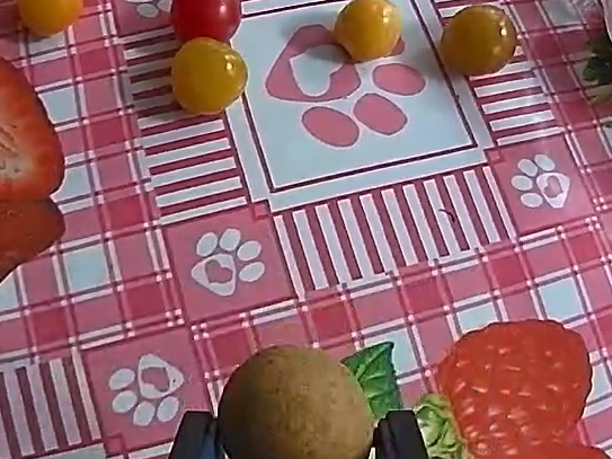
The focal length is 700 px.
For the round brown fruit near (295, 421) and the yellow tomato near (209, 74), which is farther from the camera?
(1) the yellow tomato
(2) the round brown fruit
(1) the yellow tomato
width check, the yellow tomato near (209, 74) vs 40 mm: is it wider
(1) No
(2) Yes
(1) No
